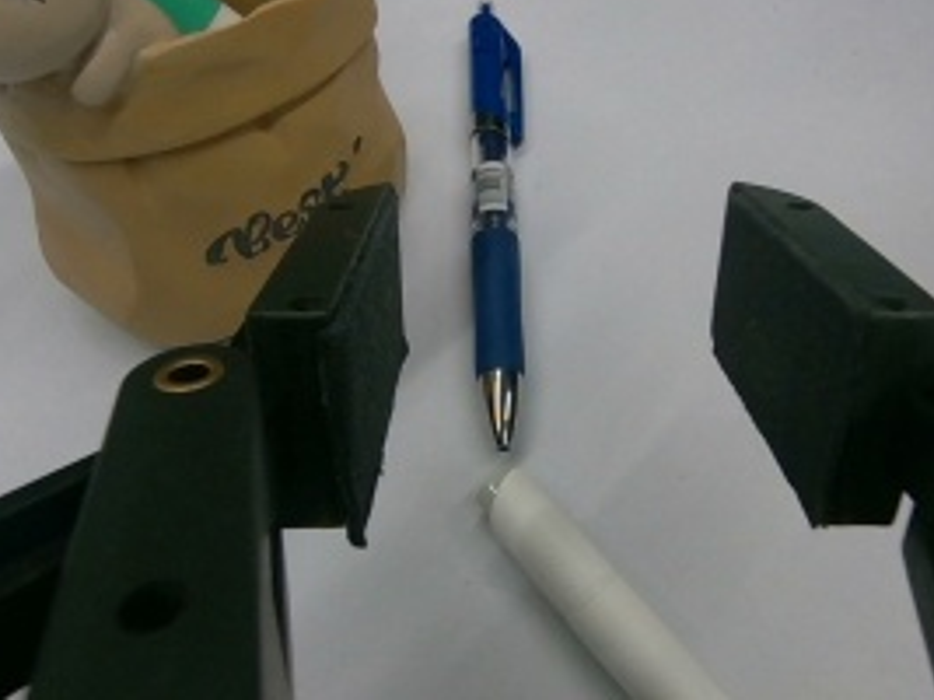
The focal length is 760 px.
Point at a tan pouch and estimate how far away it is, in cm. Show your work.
Position in the image: (180, 176)
Edges: (3, 132), (376, 56)
Apparent span = √((376 - 3)² + (132 - 56)²) = 381 px
Real span ≈ 6.8 cm
Distance from the camera = focal length · real span / apparent span = 760 · 6.8 / 381 = 13.6 cm
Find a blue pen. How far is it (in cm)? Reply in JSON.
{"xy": [494, 47], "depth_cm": 22.4}
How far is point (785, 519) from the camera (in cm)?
15.4
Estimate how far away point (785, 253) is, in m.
0.090
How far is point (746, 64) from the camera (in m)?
0.235
